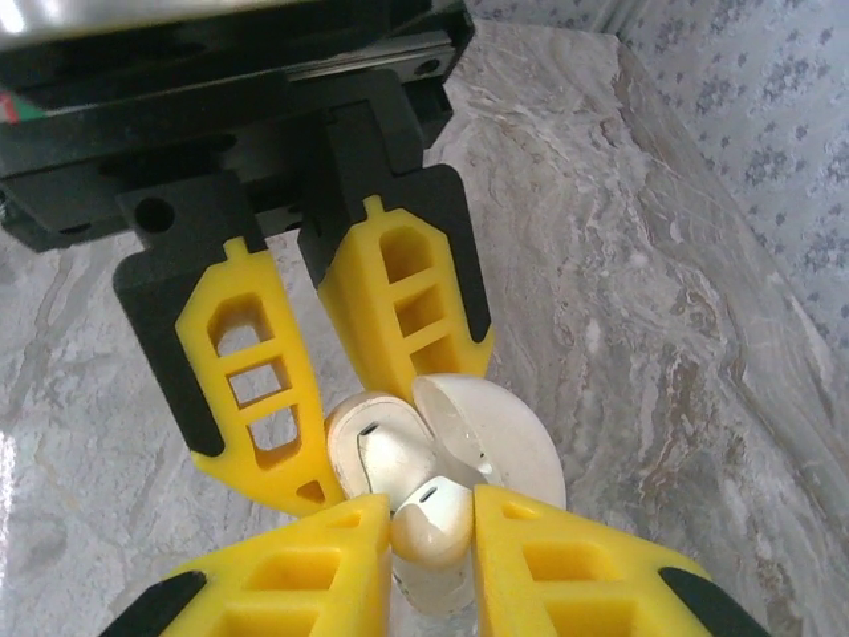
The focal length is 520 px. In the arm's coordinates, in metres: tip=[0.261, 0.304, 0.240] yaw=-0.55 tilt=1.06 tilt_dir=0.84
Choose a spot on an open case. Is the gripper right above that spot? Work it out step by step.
Open case: pixel (361, 429)
Spot straight below the gripper: (432, 514)
Error right in the image ~ -0.014 m
Error up in the image ~ 0.016 m
Image right, in the arm's axes = (cos(yaw), sin(yaw)) = (cos(-0.55), sin(-0.55)) = (0.853, -0.523)
Image up, in the arm's axes = (-sin(yaw), cos(yaw)) = (0.523, 0.853)
Move = error right * image right + error up * image up = -0.014 * (0.853, -0.523) + 0.016 * (0.523, 0.853) = (-0.004, 0.021) m
Target = tip + move = (0.261, 0.304) + (-0.004, 0.021) = (0.257, 0.325) m
Length of the move = sqrt((-0.004)**2 + 0.021**2) = 0.021 m
Lined up (within 0.02 m)? 0.021 >= 0.02, so no
